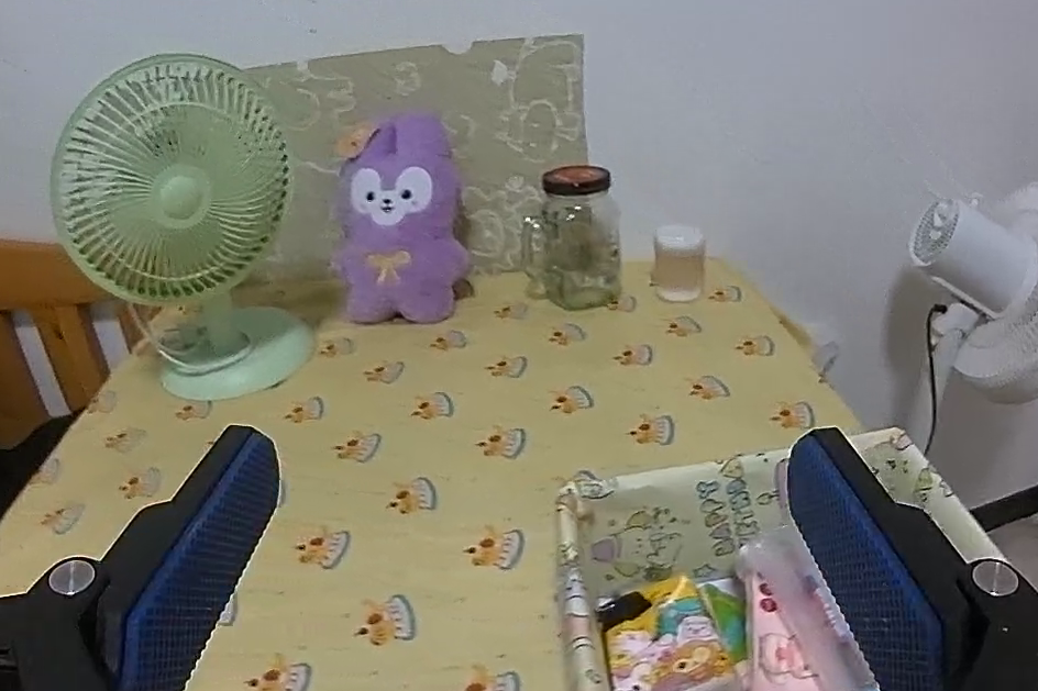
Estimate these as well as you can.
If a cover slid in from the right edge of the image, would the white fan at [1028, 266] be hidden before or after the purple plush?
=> before
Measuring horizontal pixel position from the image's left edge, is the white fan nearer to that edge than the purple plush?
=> no
